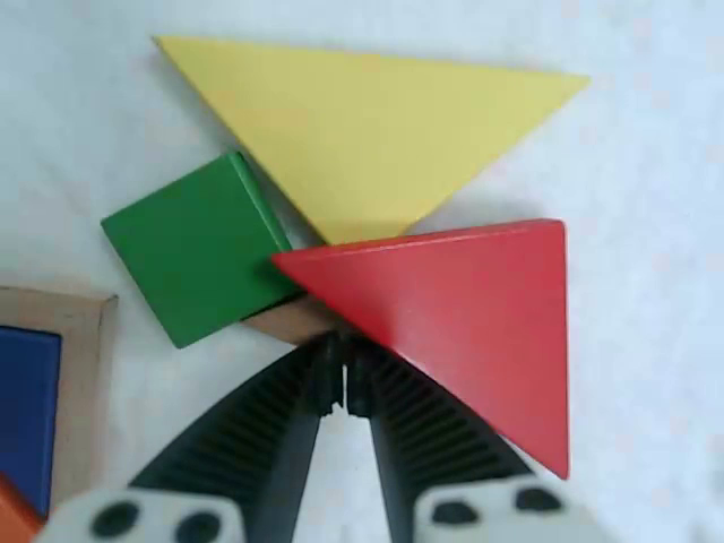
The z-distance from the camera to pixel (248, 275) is 118 mm.
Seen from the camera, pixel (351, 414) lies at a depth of 117 mm.
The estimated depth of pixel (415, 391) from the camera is 104 mm.
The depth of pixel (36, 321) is 121 mm.
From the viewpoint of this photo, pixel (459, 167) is 115 mm away.
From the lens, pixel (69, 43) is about 115 mm away.
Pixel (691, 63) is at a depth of 118 mm.
